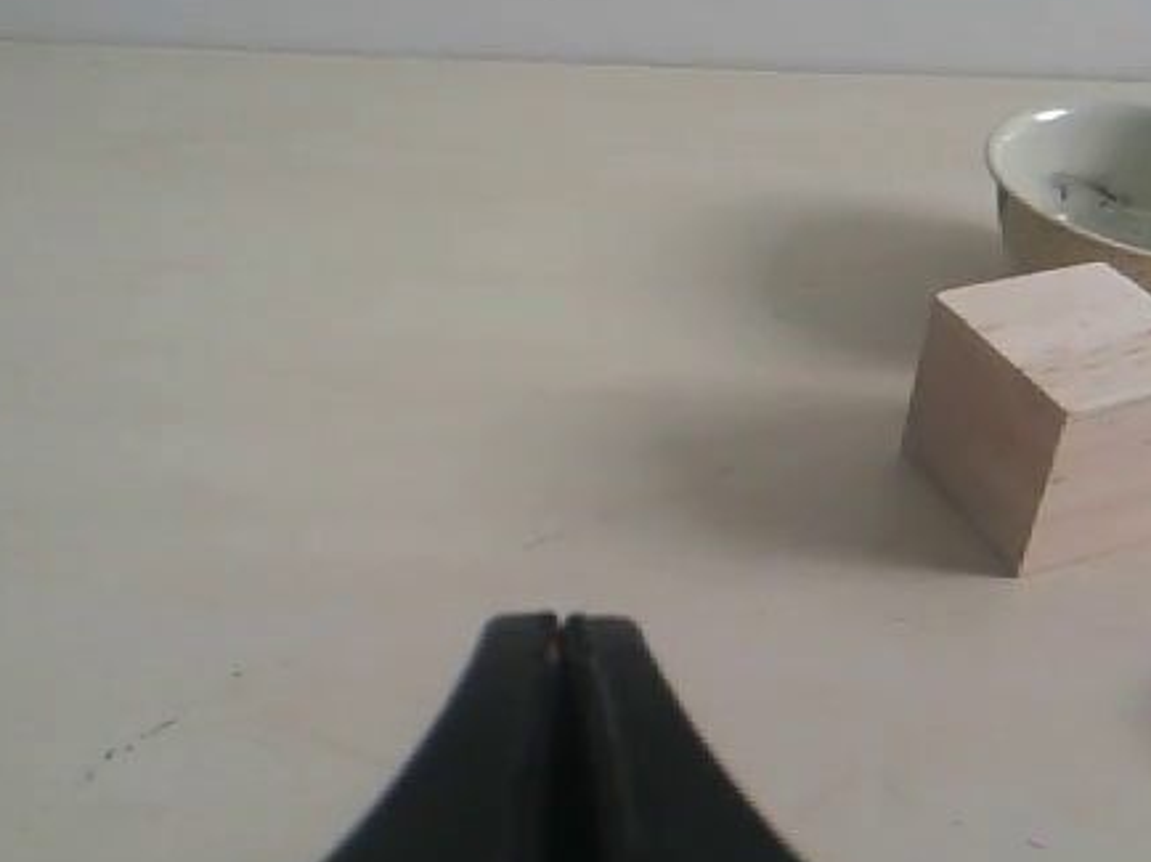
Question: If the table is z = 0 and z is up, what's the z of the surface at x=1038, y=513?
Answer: Approx. 0.025 metres

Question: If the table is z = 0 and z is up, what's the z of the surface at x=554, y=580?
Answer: Approx. 0.000 metres

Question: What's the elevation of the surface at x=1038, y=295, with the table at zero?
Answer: Approx. 0.060 metres

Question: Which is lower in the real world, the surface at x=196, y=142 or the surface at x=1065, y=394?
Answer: The surface at x=196, y=142

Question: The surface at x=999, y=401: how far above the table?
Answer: Approx. 0.047 metres

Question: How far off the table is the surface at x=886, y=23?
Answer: Approx. 0.024 metres

